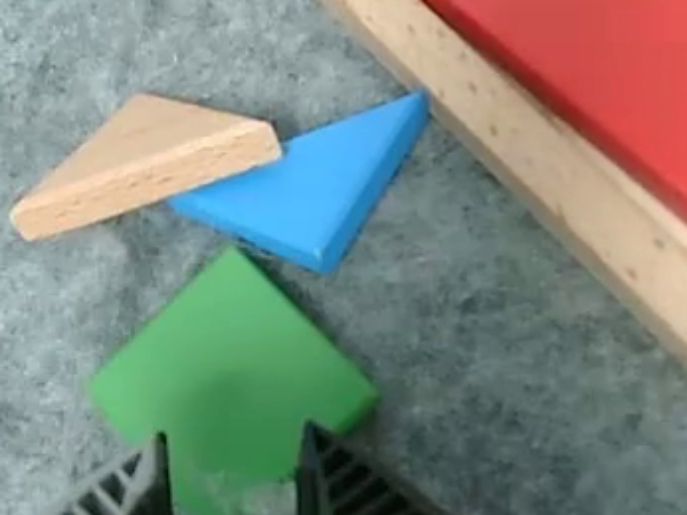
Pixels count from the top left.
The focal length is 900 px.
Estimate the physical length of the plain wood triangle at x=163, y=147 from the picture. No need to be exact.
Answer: Best guess, 4cm.
